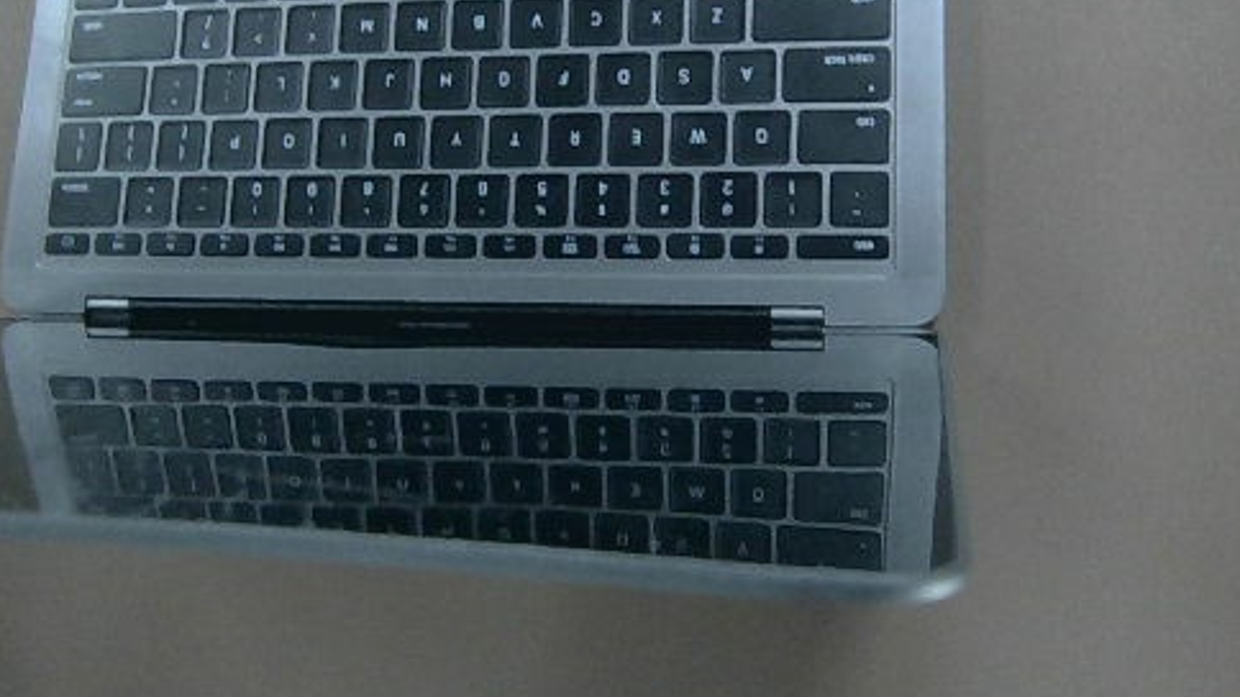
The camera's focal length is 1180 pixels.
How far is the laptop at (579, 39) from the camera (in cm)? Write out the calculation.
Real size ≈ 30.5 cm
Opposite edges: (35, 20), (941, 52)
Size in the image = √((941 - 35)² + (52 - 20)²) = 907 px
Distance from the camera = focal length × real size / size in the image = 1180 × 30.5 / 907 = 39.7 cm
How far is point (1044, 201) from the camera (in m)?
0.34
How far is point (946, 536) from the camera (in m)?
0.15
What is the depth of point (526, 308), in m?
0.36
